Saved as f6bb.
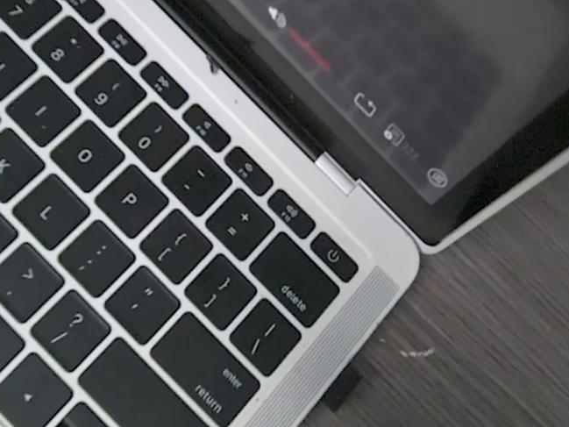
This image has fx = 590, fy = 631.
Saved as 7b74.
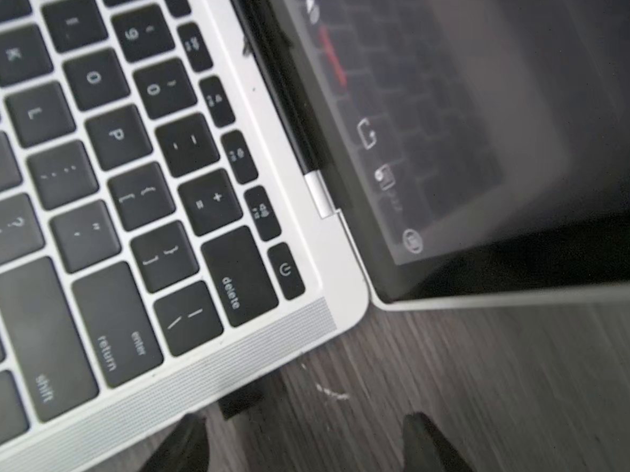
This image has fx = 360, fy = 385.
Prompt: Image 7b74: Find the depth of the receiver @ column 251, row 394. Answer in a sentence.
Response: That's 11.3 cm.

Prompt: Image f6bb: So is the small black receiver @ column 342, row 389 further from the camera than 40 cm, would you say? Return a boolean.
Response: False

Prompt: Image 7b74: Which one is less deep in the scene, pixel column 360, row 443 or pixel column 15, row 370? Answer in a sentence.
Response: Pixel column 15, row 370 is closer to the camera.

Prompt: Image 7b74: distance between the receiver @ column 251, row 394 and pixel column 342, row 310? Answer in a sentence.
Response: The distance is about 3.7 cm.

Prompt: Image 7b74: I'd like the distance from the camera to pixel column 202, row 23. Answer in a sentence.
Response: It's roughly 11.9 cm from the lens.

